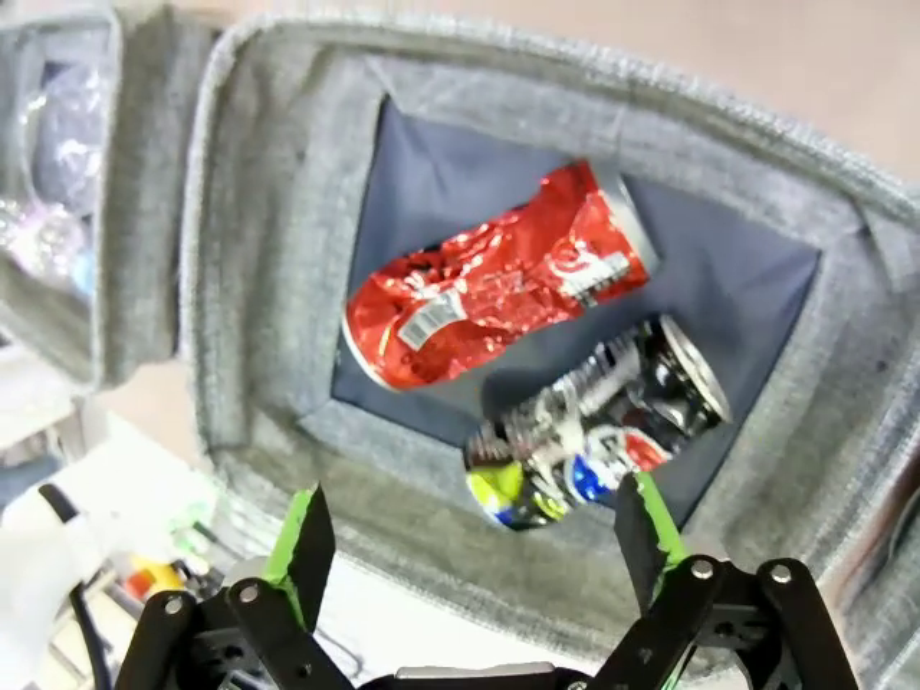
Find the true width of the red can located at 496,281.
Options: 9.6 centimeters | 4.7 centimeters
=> 4.7 centimeters
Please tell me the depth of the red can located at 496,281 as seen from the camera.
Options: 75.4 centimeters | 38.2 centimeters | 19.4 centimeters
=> 19.4 centimeters
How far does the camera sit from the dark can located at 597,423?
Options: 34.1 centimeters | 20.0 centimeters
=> 20.0 centimeters
